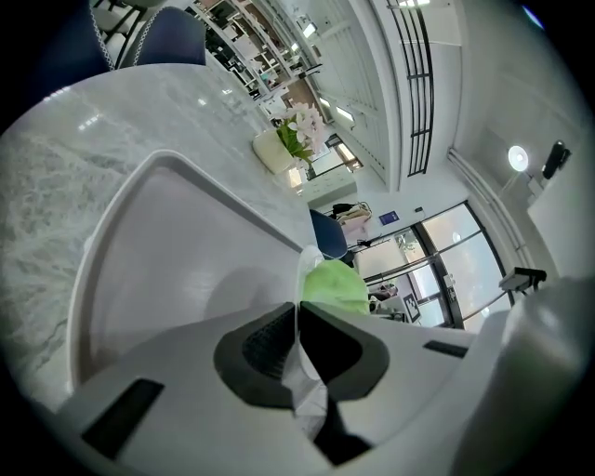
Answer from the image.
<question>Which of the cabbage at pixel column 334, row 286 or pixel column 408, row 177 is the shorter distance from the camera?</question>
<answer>The cabbage at pixel column 334, row 286 is nearer.</answer>
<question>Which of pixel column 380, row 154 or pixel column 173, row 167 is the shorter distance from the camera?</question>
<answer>Pixel column 173, row 167 is nearer.</answer>
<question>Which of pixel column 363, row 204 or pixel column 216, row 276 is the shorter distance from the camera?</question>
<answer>Pixel column 216, row 276 is nearer.</answer>
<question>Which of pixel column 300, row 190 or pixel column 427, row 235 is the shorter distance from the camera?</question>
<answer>Pixel column 300, row 190 is nearer.</answer>
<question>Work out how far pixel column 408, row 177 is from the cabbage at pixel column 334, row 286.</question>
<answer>The distance is about 15.3 feet.</answer>
